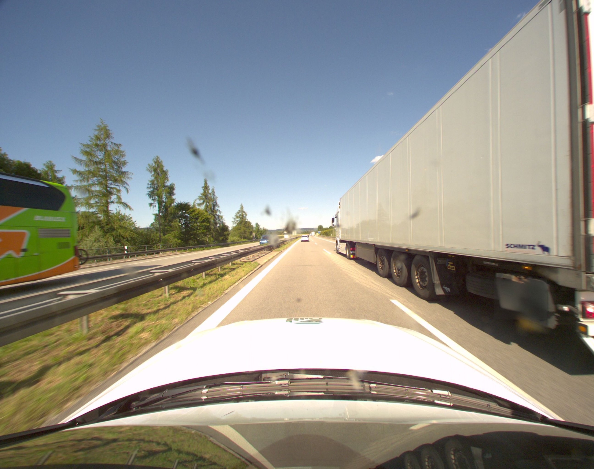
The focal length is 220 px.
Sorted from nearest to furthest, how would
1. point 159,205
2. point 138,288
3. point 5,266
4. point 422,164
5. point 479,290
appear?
1. point 479,290
2. point 138,288
3. point 422,164
4. point 5,266
5. point 159,205

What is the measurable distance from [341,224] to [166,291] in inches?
449

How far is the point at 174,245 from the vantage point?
99.0 ft

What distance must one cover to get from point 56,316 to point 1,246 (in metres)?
7.70

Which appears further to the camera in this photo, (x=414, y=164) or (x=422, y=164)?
(x=414, y=164)

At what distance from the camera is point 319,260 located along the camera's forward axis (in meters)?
12.5

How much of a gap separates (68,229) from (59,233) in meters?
0.37

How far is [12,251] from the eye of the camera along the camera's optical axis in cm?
723

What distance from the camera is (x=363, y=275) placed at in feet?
25.9

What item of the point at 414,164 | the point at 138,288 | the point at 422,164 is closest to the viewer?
the point at 138,288

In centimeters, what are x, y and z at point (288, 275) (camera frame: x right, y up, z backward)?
(-48, -155, -823)

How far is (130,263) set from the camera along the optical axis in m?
16.6

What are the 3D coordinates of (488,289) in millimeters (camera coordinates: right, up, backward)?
(3078, -907, -3647)

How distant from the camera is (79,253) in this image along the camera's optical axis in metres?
9.37

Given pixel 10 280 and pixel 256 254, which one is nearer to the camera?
pixel 10 280

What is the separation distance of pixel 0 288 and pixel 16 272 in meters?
0.57

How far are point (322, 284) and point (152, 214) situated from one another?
34259 millimetres

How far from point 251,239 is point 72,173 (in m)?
54.4

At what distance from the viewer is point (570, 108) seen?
2161 mm

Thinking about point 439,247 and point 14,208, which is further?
point 14,208

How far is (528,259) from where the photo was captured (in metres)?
2.58

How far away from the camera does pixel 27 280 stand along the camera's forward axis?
25.0 feet

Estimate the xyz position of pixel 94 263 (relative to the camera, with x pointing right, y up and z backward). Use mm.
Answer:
(-9331, -1356, -10015)
